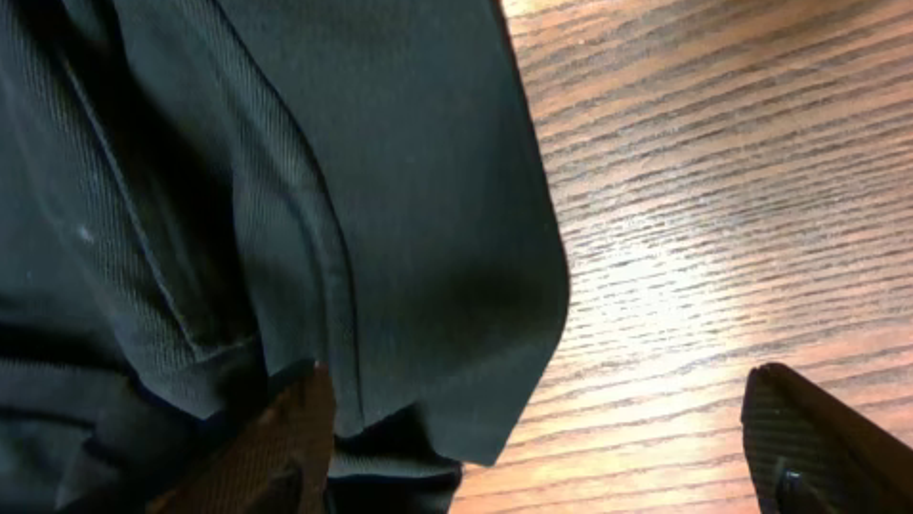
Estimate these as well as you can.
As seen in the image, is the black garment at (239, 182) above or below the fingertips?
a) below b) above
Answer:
b
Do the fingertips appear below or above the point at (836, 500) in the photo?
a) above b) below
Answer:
a
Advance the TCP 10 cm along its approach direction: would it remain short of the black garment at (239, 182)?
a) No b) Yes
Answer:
a
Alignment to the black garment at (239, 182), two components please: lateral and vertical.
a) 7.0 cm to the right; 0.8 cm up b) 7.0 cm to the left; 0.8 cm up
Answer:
b
